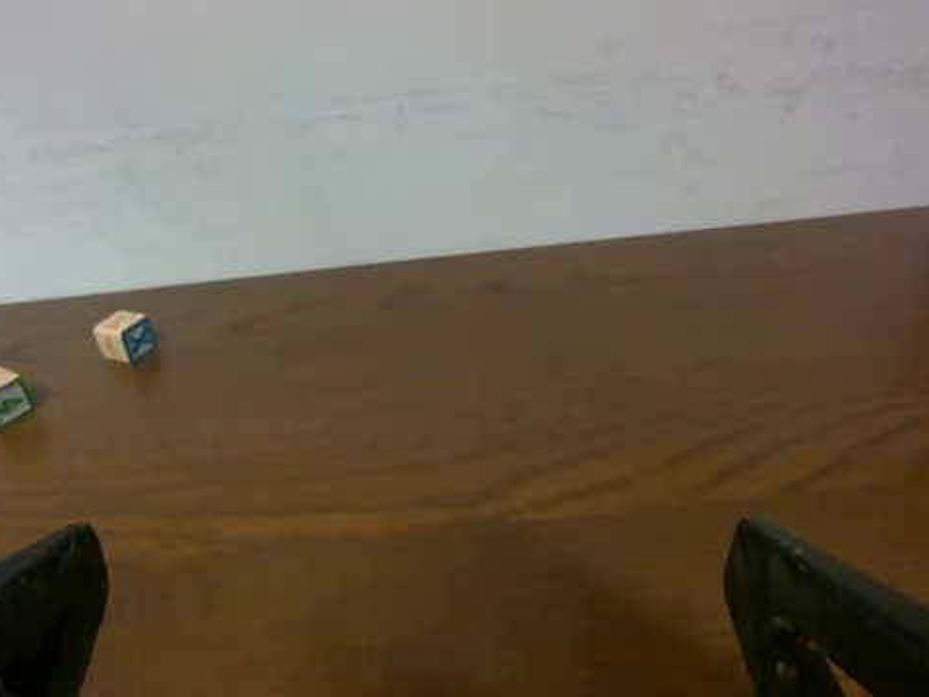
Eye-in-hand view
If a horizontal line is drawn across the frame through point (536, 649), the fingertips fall above it.
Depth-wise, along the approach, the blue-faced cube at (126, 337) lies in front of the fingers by 14.7 in.
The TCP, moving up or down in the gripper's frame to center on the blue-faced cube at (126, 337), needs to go 4.9 in down.
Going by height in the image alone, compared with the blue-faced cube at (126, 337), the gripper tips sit lower.
